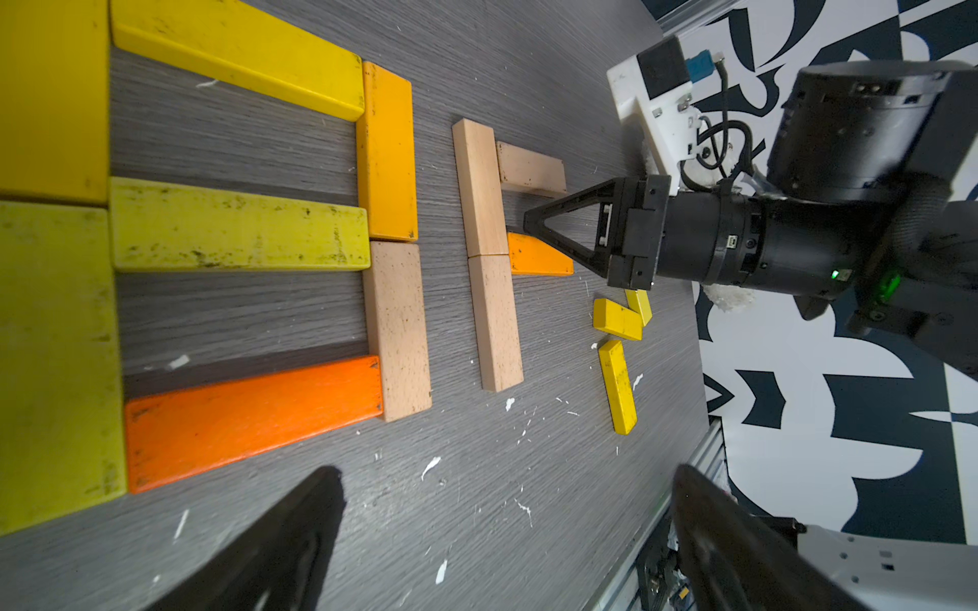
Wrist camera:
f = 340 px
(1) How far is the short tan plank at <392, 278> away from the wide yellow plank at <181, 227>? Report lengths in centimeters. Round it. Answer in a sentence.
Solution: A string stretched from the short tan plank at <392, 278> to the wide yellow plank at <181, 227> would measure 9 cm.
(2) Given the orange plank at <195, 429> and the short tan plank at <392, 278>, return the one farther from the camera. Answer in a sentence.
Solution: Of the orange plank at <195, 429> and the short tan plank at <392, 278>, the more remote from the camera is the short tan plank.
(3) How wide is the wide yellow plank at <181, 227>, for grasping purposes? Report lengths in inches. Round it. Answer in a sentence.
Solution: The real-world width of the wide yellow plank at <181, 227> is close to 1 in.
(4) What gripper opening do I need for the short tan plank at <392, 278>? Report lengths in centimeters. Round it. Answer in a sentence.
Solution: The span of the short tan plank at <392, 278> from edge to edge is 3 cm.
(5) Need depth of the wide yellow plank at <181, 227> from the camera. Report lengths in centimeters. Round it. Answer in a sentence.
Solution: The distance from the camera to the wide yellow plank at <181, 227> is 13 cm.
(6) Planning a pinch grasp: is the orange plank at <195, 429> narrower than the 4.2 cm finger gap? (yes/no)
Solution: Yes
